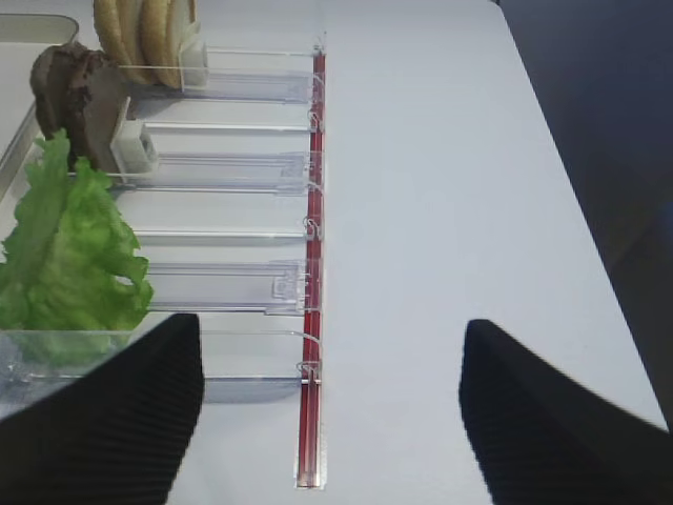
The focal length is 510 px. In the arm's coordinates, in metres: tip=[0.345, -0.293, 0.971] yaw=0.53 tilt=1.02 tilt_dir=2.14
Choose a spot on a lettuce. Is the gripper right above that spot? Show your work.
Lettuce: pixel (68, 248)
Going straight down, the gripper lands at: (354, 491)
Error right in the picture ≈ -0.142 m
Error up in the picture ≈ 0.100 m
Picture right, in the arm's axes = (cos(yaw), sin(yaw)) = (cos(0.53), sin(0.53)) = (0.863, 0.506)
Picture up, in the arm's axes = (-sin(yaw), cos(yaw)) = (-0.506, 0.863)
Move = error right · picture right + error up · picture up = -0.142 · (0.863, 0.506) + 0.100 · (-0.506, 0.863) = (-0.173, 0.014) m
Target = tip + move = (0.345, -0.293) + (-0.173, 0.014) = (0.172, -0.279) m
Length of the move = √((-0.173)² + 0.014²) = 0.174 m
Lined up (within 0.02 m)? 0.174 ≥ 0.02, so no
